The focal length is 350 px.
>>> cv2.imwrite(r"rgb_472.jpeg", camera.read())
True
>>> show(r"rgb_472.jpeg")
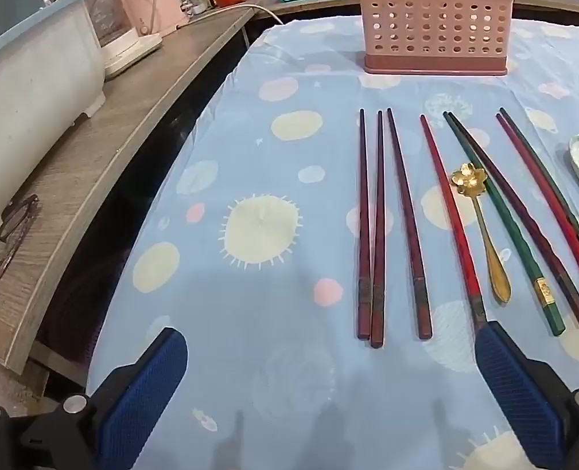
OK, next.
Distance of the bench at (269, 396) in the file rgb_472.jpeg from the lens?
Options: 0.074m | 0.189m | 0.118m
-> 0.189m
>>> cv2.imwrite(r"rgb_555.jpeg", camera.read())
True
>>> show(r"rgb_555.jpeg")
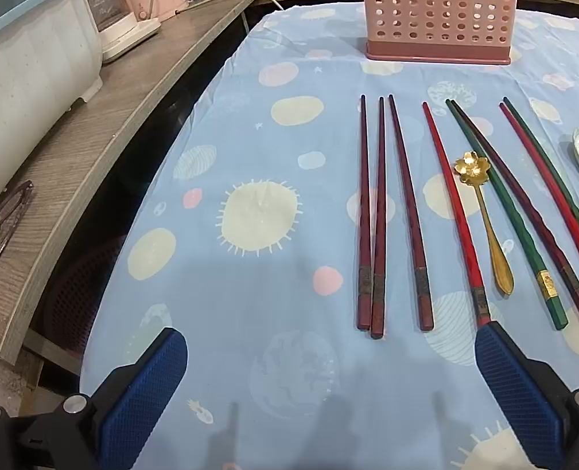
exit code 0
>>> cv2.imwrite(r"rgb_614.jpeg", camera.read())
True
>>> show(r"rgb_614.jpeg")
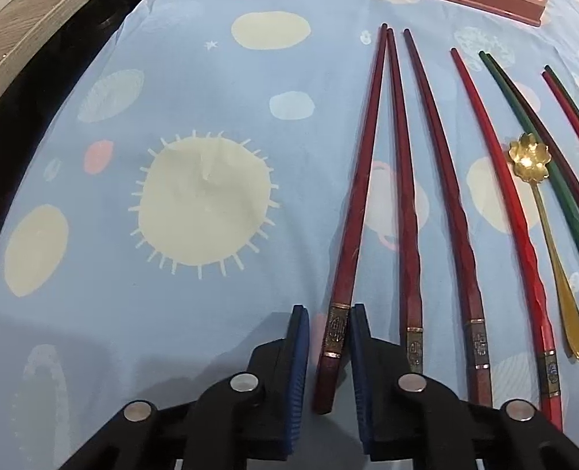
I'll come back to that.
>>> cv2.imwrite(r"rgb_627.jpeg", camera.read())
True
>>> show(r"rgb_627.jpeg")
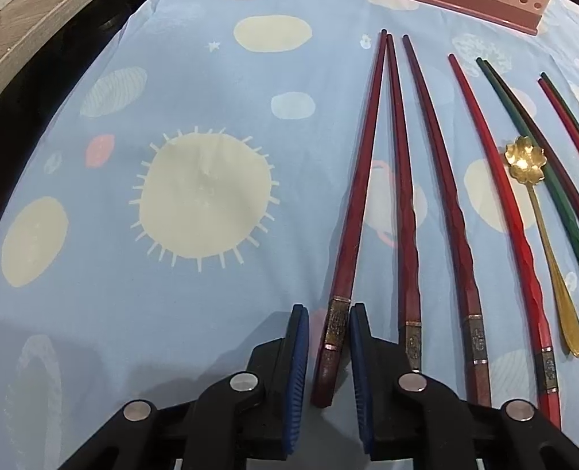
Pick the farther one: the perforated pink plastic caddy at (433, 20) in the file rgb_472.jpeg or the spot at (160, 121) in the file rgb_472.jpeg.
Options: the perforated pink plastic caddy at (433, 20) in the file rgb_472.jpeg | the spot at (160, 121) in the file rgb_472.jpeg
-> the spot at (160, 121) in the file rgb_472.jpeg
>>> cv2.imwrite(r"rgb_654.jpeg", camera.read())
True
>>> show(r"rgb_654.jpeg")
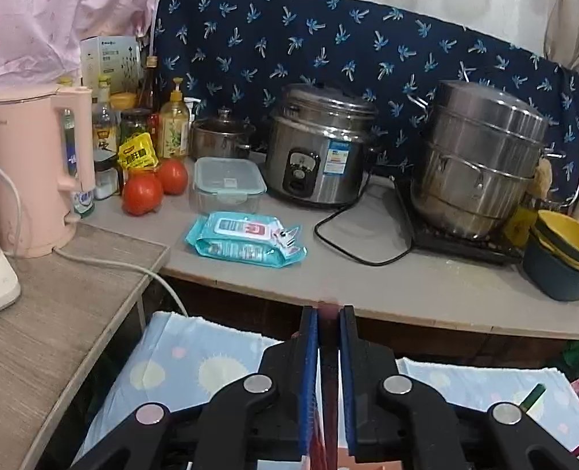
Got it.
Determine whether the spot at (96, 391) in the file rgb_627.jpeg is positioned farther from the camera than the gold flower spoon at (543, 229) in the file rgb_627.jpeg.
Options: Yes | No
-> No
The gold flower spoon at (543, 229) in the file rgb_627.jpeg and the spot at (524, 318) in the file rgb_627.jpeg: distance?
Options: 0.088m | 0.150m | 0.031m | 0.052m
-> 0.052m
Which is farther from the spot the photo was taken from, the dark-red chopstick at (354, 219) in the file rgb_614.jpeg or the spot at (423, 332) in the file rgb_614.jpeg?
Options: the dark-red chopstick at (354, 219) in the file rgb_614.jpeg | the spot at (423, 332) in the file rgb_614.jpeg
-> the dark-red chopstick at (354, 219) in the file rgb_614.jpeg
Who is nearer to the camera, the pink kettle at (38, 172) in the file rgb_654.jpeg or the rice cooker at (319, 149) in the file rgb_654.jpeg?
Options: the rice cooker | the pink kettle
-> the pink kettle
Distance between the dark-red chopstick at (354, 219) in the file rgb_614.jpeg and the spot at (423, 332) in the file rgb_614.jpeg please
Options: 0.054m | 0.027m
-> 0.054m
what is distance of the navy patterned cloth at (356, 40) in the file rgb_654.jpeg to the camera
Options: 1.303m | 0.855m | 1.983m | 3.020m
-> 0.855m
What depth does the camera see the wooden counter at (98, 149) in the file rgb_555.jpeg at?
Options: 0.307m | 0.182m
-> 0.307m
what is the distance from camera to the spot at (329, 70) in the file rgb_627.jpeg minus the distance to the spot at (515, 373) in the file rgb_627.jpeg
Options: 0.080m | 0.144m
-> 0.080m
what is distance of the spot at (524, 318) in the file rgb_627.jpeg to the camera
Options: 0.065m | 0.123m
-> 0.123m
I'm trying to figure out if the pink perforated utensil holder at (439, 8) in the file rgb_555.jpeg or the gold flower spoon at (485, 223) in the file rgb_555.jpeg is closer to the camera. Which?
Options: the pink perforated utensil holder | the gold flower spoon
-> the gold flower spoon
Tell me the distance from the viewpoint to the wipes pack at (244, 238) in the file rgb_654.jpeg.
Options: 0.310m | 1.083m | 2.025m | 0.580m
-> 0.580m
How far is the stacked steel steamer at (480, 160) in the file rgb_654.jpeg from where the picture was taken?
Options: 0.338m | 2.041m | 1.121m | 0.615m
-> 0.615m
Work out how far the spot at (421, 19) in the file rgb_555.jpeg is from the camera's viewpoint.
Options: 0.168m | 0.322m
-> 0.322m
